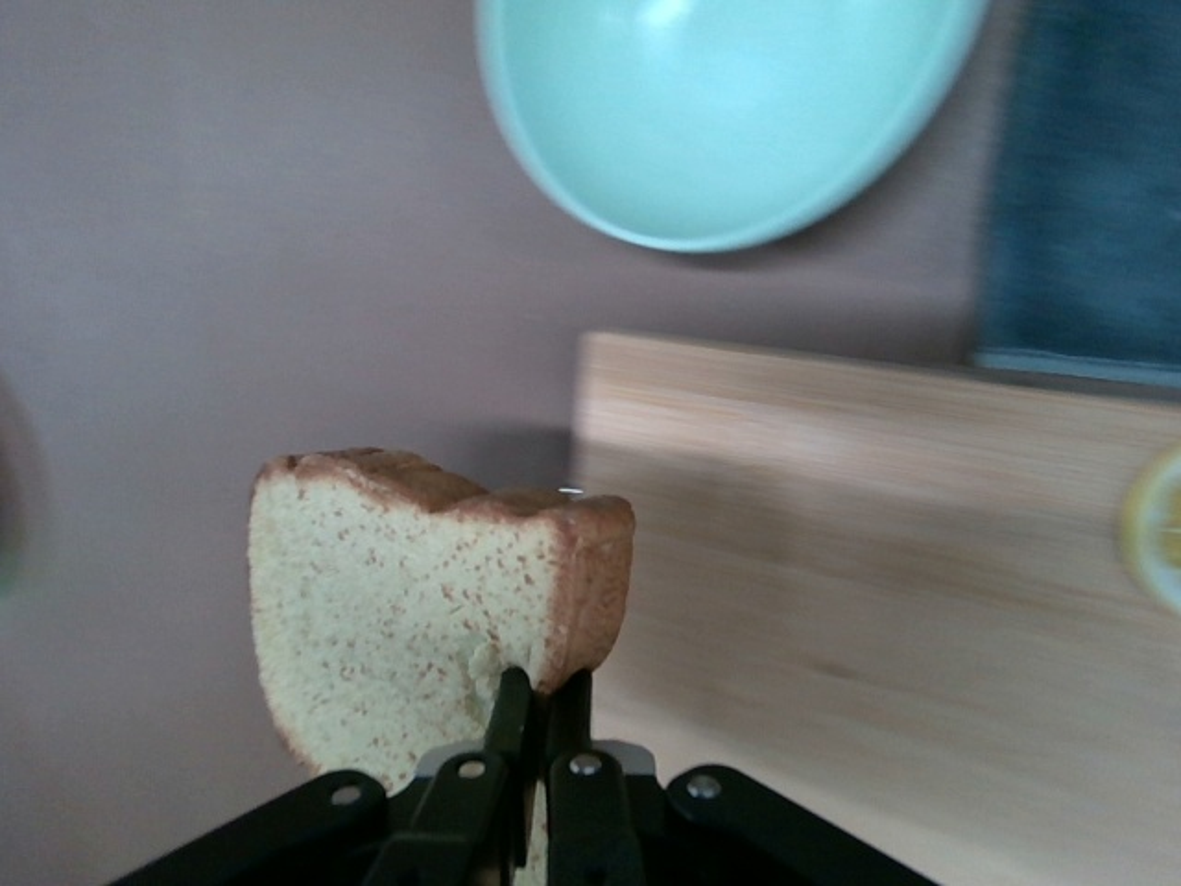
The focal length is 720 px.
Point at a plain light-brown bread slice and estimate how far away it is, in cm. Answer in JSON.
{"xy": [408, 582], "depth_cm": 16.8}
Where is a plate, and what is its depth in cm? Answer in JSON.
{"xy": [683, 124], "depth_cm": 23.6}
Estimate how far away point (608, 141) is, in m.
0.234
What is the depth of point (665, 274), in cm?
26.3
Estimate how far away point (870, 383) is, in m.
0.228
